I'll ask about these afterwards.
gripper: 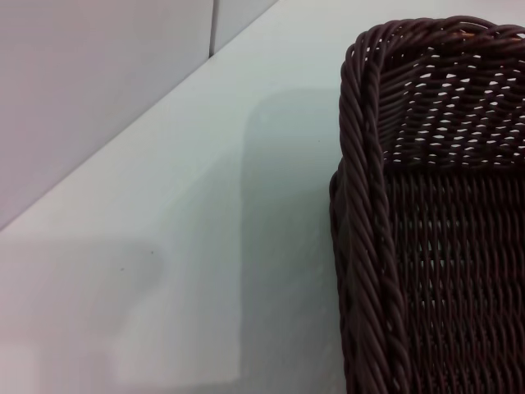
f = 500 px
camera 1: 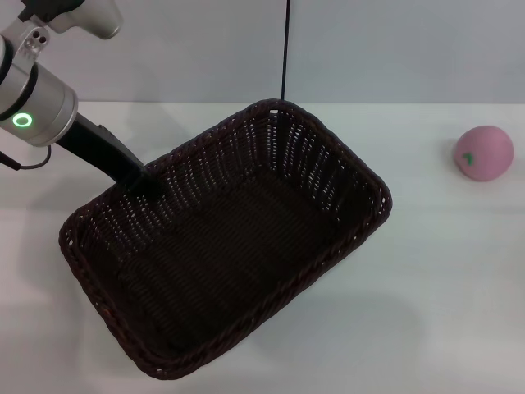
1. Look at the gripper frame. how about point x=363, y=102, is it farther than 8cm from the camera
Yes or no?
yes
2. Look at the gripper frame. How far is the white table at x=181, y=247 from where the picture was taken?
27.7cm
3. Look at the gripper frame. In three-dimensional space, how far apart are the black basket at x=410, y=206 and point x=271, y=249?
8.9cm
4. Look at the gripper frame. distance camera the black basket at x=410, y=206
30.1cm
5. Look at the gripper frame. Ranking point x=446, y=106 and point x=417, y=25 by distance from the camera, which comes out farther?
point x=446, y=106
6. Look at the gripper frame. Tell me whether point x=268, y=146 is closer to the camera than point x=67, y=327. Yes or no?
no
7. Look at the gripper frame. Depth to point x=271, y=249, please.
28.4cm
